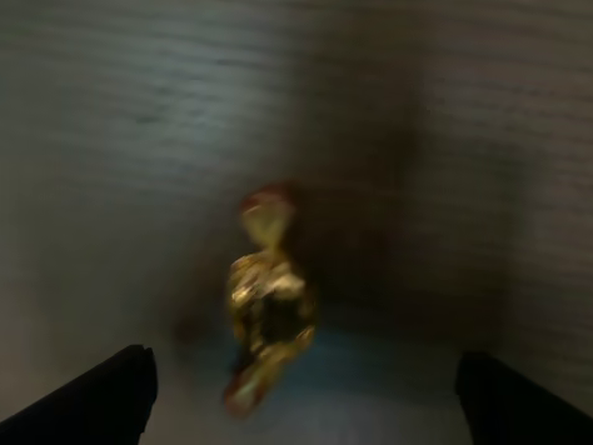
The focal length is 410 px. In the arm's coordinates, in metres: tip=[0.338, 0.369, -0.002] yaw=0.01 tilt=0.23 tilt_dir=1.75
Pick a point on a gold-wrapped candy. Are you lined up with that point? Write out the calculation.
Gold-wrapped candy: pixel (267, 309)
Spot straight below the gripper: (314, 333)
Gap right in the image ≈ -0.010 m
Gap up in the image ≈ 0.012 m
Image right, in the arm's axes = (cos(yaw), sin(yaw)) = (cos(0.01), sin(0.01)) = (1.000, 0.010)
Image up, in the arm's axes = (-sin(yaw), cos(yaw)) = (-0.010, 1.000)
Move = gap right × image right + gap up × image up = -0.010 × (1.000, 0.010) + 0.012 × (-0.010, 1.000) = (-0.010, 0.012) m
Target = tip + move = (0.338, 0.369) + (-0.010, 0.012) = (0.328, 0.381) m
Distance to move = √((-0.010)² + 0.012²) = 0.016 m
Lined up (within 0.02 m)? 0.016 < 0.02, so yes
